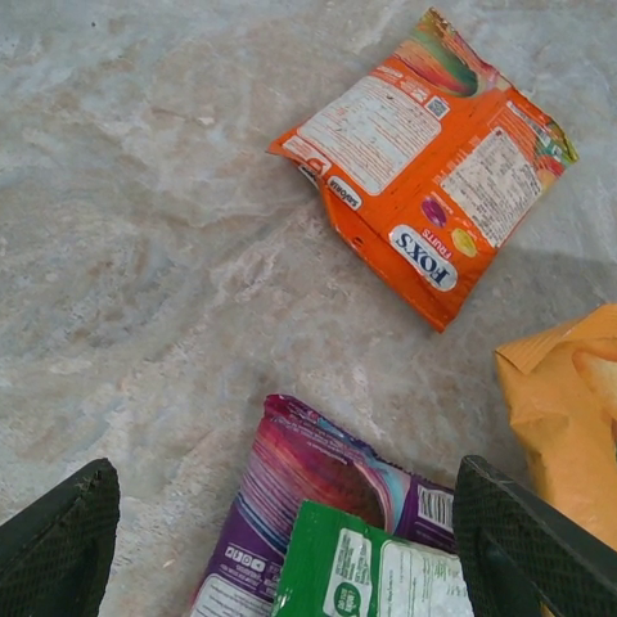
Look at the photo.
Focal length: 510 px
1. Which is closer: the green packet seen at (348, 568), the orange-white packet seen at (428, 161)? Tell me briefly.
The green packet, it seems.
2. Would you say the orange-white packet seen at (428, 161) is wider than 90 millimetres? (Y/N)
Y
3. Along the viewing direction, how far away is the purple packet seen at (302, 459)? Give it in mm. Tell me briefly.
Close to 208 millimetres.
